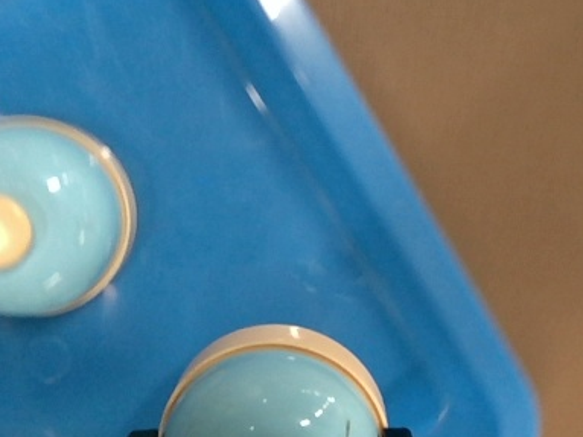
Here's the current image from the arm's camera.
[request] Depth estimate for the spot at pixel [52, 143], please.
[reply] Around 17.7 cm
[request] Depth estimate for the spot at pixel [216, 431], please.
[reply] Around 13.9 cm
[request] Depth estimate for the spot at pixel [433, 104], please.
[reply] Around 22.0 cm
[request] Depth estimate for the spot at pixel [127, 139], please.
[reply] Around 20.6 cm
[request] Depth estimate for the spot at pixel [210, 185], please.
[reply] Around 21.1 cm
